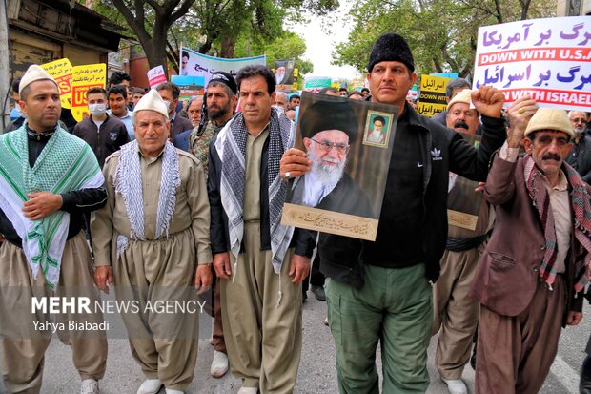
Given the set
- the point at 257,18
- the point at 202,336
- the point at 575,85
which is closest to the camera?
the point at 575,85

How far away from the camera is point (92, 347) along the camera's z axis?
3.19 metres

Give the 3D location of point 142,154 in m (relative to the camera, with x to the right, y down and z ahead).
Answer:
(-1.04, -0.29, 3.19)

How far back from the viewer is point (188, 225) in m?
3.27

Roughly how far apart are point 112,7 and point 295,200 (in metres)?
19.8

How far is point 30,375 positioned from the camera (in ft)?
9.89

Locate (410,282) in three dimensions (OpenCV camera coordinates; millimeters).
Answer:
(597, 446, 2428)

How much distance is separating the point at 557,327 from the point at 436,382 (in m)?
1.12

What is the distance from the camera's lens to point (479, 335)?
9.19 feet

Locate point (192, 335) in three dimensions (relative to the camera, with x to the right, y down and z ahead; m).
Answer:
(-0.73, 0.97, 3.29)

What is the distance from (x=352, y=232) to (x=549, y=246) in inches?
46.3

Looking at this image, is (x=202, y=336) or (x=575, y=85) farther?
(x=202, y=336)

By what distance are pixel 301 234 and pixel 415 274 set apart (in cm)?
85

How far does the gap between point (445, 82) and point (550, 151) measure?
20.6 ft

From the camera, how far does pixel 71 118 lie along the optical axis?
21.0 ft

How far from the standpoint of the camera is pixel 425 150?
7.80 feet

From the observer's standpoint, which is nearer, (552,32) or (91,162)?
(552,32)

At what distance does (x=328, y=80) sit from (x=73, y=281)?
8785 millimetres

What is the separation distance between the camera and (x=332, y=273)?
250 cm

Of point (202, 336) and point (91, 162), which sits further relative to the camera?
point (202, 336)

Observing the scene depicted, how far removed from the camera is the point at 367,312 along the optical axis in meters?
2.48

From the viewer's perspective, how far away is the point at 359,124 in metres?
2.19

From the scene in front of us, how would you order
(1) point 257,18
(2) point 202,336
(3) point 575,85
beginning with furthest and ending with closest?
(1) point 257,18 > (2) point 202,336 > (3) point 575,85
